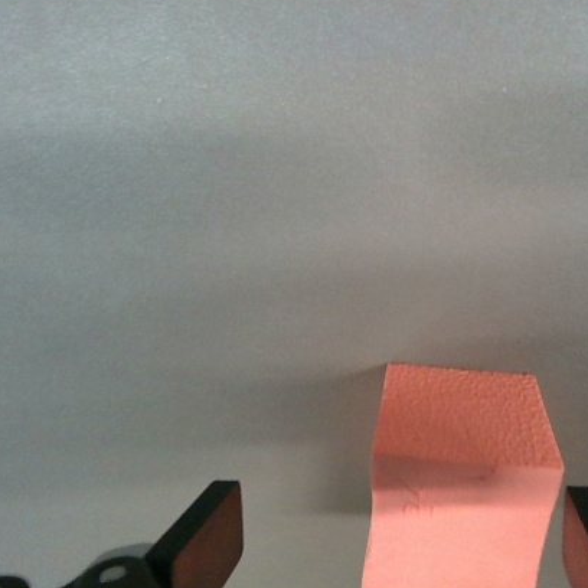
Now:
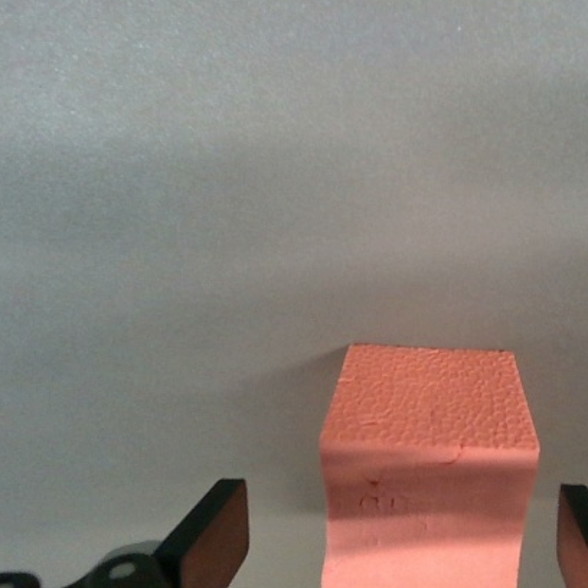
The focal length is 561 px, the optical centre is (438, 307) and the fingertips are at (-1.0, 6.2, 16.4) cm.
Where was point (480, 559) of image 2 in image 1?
[504, 562]
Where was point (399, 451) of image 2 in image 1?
[441, 466]
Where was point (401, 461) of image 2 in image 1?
[441, 475]
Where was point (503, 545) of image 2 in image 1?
[525, 550]
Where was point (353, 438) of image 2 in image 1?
[400, 453]
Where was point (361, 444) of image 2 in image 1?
[407, 458]
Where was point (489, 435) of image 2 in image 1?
[519, 454]
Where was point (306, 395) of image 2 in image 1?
[344, 406]
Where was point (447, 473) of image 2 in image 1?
[481, 486]
